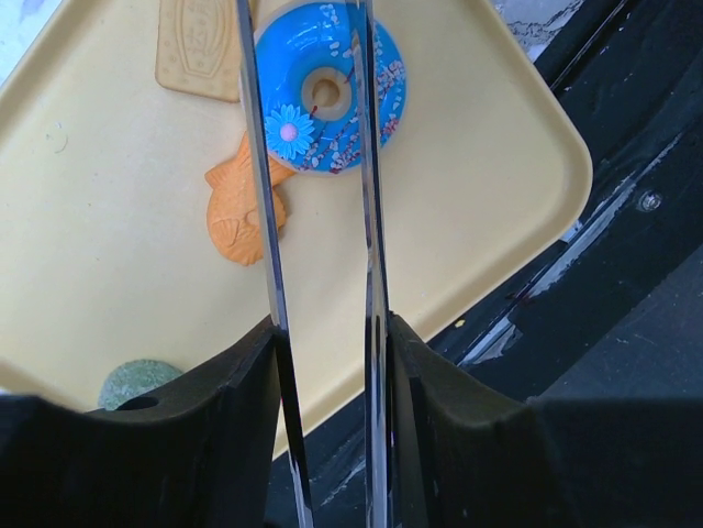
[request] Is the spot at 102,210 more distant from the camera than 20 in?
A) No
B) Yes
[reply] A)
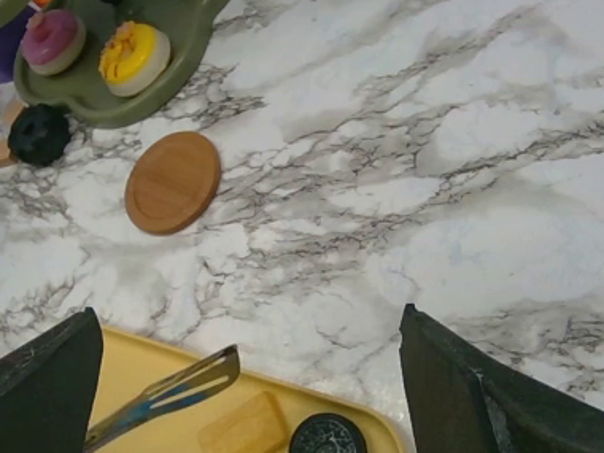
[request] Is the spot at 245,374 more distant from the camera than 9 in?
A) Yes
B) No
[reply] A)
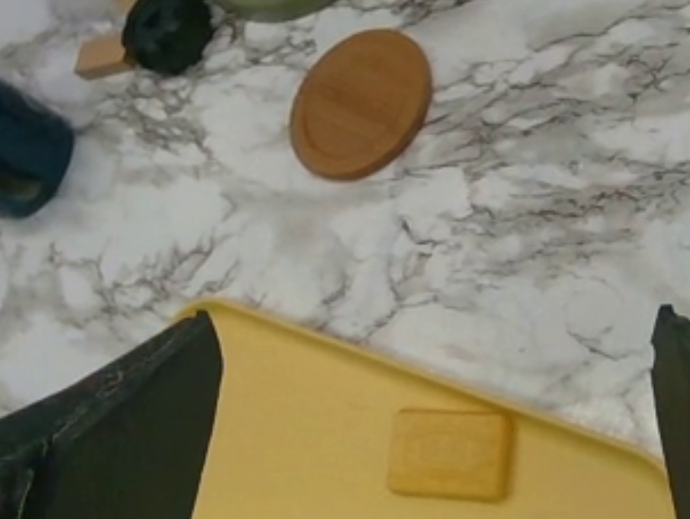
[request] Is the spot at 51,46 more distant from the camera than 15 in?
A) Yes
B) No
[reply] A)
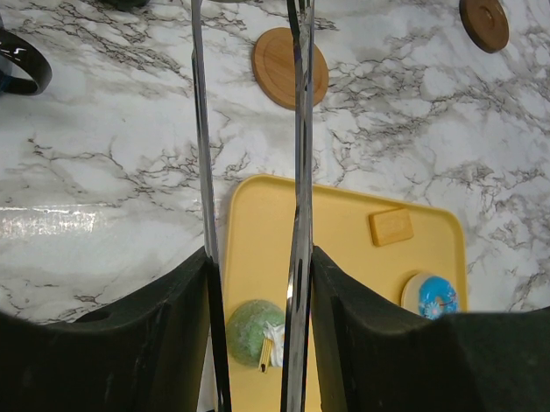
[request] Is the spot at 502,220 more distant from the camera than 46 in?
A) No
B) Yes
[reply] A)
